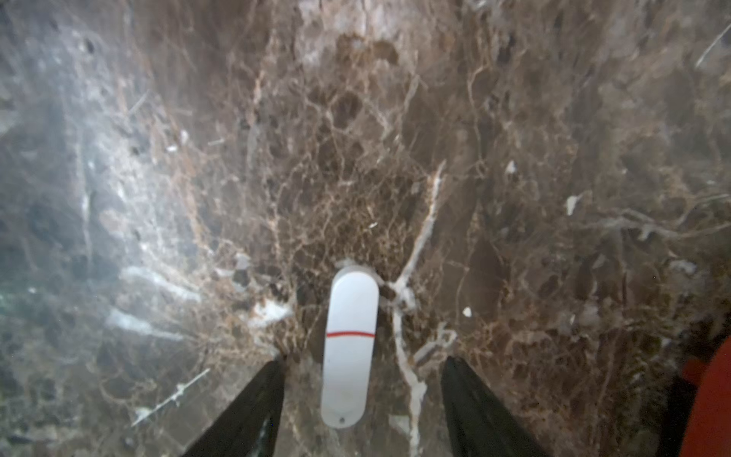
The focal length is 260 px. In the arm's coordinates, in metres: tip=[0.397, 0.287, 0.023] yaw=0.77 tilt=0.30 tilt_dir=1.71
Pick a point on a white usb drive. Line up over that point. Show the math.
White usb drive: pixel (347, 347)
Spot straight below the gripper: (366, 373)
Offset right in the picture ≈ -0.007 m
Offset up in the picture ≈ 0.012 m
Picture right, in the arm's axes = (cos(yaw), sin(yaw)) = (cos(0.77), sin(0.77)) = (0.718, 0.696)
Picture up, in the arm's axes = (-sin(yaw), cos(yaw)) = (-0.696, 0.718)
Move = offset right × picture right + offset up × picture up = -0.007 × (0.718, 0.696) + 0.012 × (-0.696, 0.718) = (-0.013, 0.004) m
Goal = tip + move = (0.397, 0.287) + (-0.013, 0.004) = (0.384, 0.291) m
Distance to move = √((-0.013)² + 0.004²) = 0.014 m
Lined up before the move (within 0.02 m)? 0.014 < 0.02, so yes
